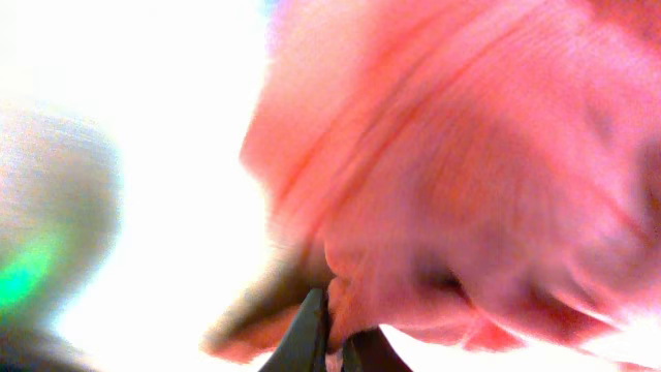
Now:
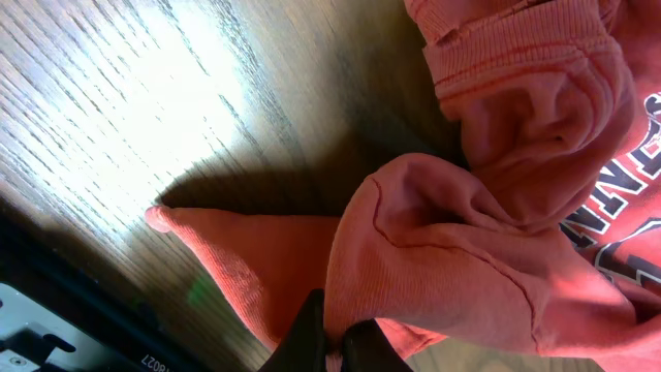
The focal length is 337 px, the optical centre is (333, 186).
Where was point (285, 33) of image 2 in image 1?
out of view
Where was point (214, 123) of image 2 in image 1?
out of view
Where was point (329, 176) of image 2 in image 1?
out of view
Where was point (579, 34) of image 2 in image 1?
out of view
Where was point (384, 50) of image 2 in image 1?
out of view
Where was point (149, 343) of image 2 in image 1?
out of view
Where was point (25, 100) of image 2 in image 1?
out of view
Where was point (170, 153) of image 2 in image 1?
out of view
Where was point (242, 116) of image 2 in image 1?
out of view
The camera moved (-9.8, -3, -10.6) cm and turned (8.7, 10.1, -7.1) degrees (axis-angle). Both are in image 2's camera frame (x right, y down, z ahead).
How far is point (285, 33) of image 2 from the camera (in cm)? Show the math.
Match in image 1: out of view, so can't triangulate
Depth by eye ~ 13.2 cm
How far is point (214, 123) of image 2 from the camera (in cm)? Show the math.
Match in image 1: out of view, so can't triangulate
Depth by eye ~ 14.7 cm
